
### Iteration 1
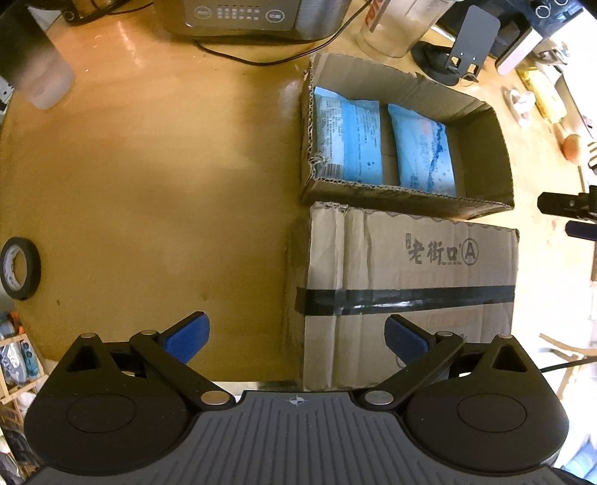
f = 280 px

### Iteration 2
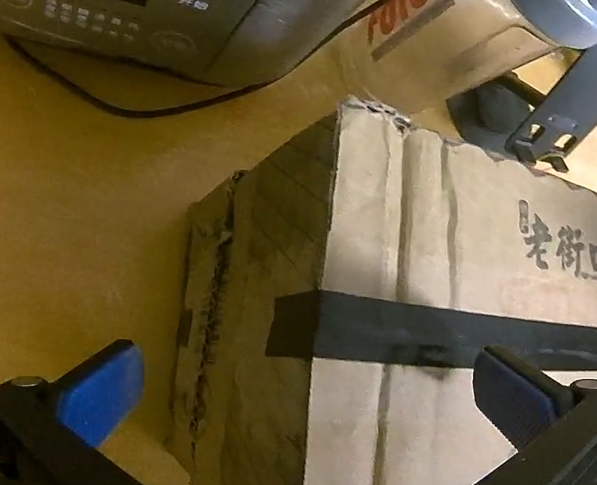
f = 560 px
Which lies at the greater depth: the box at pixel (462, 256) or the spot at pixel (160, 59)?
The spot at pixel (160, 59)

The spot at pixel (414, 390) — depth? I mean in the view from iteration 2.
145mm

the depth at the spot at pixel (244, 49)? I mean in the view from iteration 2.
222mm

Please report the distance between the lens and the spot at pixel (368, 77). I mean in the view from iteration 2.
321mm

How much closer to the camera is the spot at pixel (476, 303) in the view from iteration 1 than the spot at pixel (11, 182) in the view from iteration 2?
47mm

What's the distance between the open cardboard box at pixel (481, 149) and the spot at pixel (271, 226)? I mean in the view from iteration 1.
263mm

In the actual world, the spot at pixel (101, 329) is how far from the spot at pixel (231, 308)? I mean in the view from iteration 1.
144mm

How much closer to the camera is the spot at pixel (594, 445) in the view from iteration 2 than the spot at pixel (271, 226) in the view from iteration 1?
185mm

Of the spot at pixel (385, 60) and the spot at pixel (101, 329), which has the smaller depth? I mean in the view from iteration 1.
The spot at pixel (101, 329)

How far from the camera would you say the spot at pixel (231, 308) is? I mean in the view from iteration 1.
250mm

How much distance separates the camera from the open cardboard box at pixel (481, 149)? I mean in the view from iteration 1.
259mm

